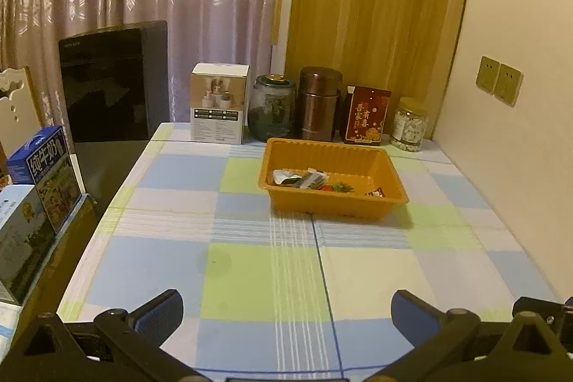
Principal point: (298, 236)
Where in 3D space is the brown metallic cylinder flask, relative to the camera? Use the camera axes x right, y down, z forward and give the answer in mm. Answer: 78, -285, 778
